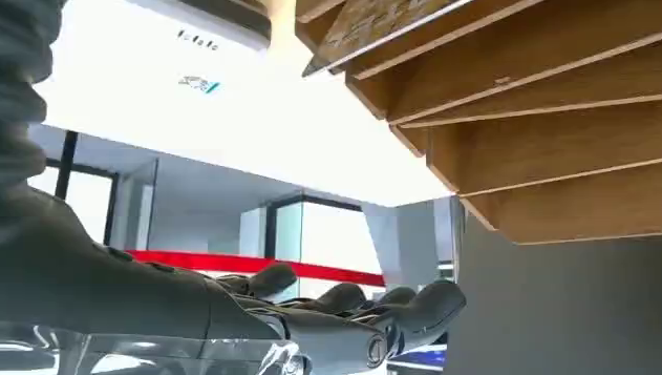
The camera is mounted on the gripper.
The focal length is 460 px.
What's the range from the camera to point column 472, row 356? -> 26.7 cm or so.
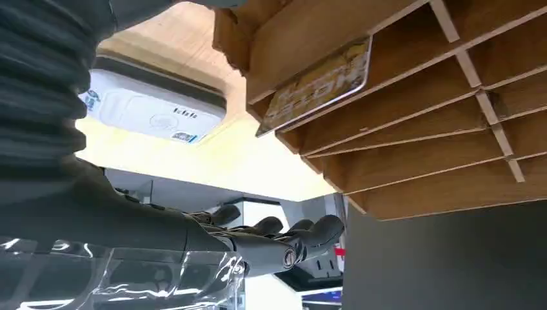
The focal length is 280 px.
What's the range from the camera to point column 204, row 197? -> 345.8 cm or so.
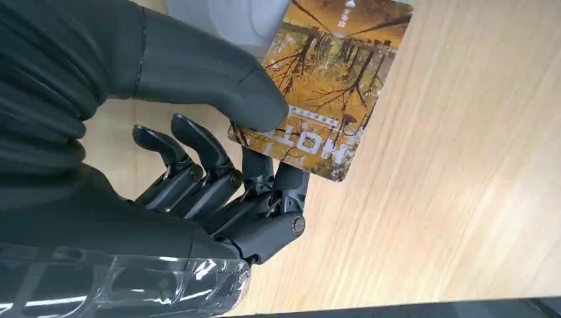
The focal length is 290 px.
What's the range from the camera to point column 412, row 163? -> 22.8 cm or so.
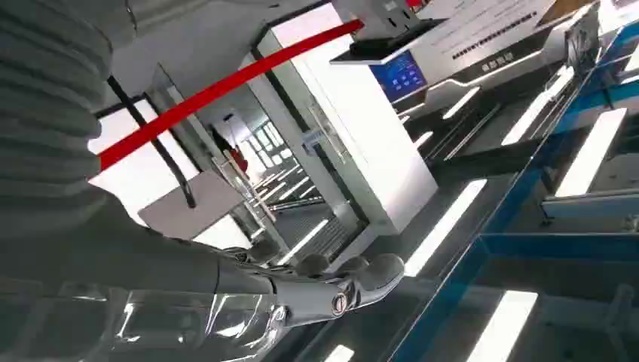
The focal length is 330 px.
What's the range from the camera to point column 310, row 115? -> 348.8 cm or so.
